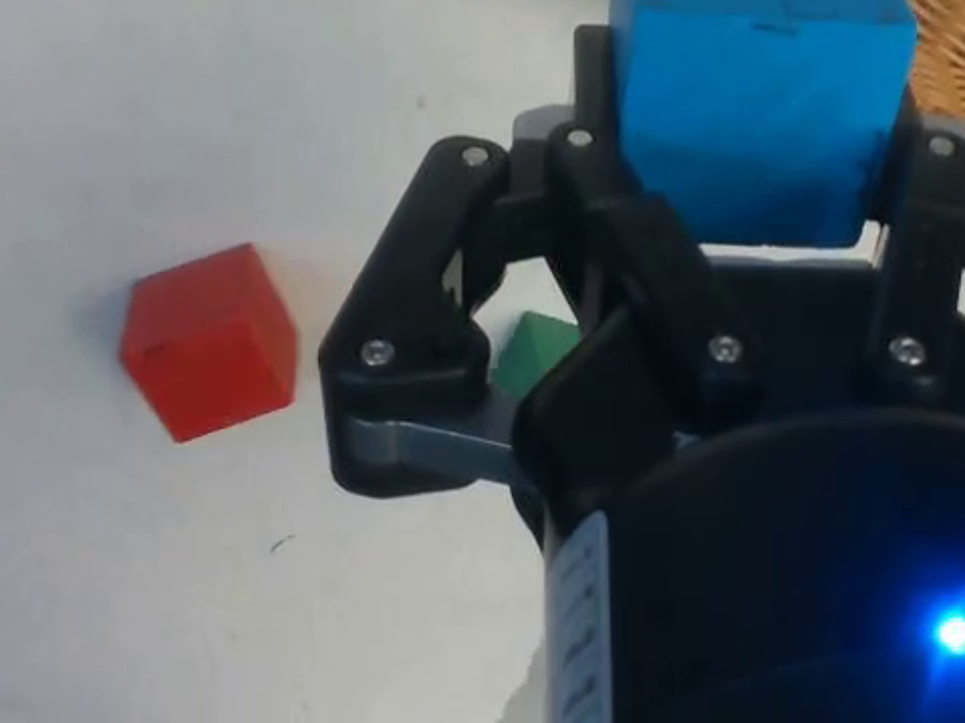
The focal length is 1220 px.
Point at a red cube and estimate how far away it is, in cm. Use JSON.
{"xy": [208, 339], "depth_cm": 46.0}
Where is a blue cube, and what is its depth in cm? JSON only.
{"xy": [764, 93], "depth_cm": 18.2}
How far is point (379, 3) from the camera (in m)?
0.45
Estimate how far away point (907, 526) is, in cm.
11.1
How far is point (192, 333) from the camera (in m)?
0.46
